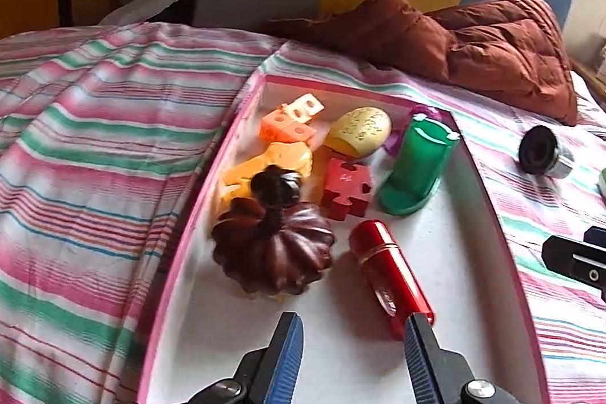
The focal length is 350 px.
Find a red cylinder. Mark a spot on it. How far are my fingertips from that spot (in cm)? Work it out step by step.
Where the fingertips would meet: pixel (352, 319), depth ≈ 13.1 cm
Red cylinder: pixel (390, 280), depth ≈ 18.3 cm
Ahead = object depth - fingertip depth = 18.3 - 13.1 = 5.2 cm
Right of the fingertips ≈ 2.0 cm
Down from the fingertips ≈ -0.7 cm
Distance = sqrt(ahead^2 + right^2 + down^2) = sqrt(5.2^2 + 2.0^2 + (-0.7)^2) = 5.6 cm
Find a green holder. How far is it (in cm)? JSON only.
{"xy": [418, 169], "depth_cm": 24.1}
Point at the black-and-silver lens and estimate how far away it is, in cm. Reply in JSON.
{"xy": [544, 152], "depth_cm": 33.9}
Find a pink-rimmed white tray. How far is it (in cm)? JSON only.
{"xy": [469, 268], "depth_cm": 23.0}
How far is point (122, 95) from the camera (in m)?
0.289
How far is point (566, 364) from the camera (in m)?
0.192
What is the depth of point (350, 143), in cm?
25.4
